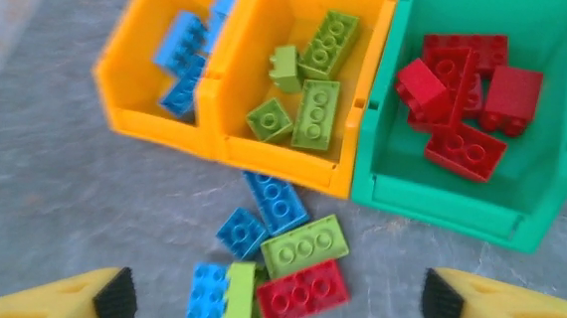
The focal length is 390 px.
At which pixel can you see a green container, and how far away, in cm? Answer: (442,204), 25.6 centimetres
